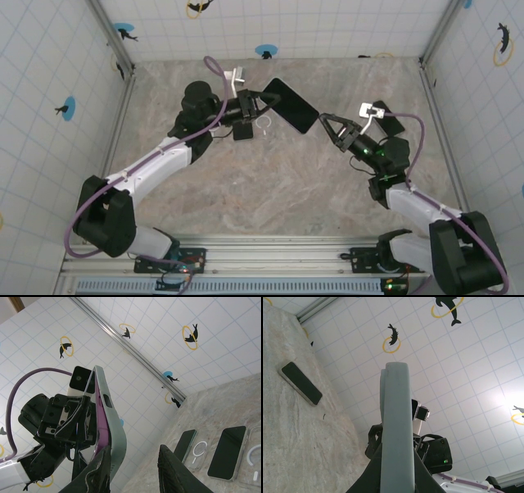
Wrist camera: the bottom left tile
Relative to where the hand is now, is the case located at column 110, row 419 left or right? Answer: Left
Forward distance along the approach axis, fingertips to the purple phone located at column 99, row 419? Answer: Roughly 0.026 m
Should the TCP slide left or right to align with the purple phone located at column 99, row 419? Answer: Left
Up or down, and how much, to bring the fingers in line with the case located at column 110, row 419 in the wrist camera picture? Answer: 0.005 m up
